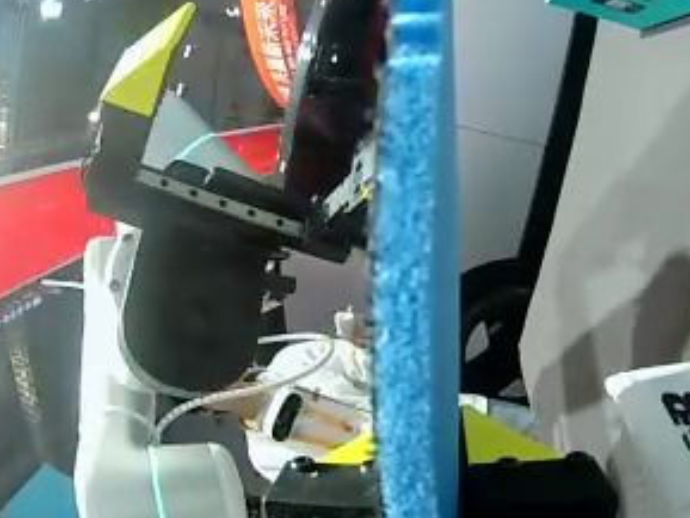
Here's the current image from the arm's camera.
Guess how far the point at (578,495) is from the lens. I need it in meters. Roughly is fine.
It's 0.07 m away.
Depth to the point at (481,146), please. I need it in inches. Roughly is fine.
It's roughly 97 in from the lens.
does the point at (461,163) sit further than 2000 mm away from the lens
yes
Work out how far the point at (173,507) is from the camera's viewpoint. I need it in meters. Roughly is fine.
About 0.46 m.
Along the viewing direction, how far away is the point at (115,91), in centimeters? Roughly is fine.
15 cm.
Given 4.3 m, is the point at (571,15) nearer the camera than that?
yes
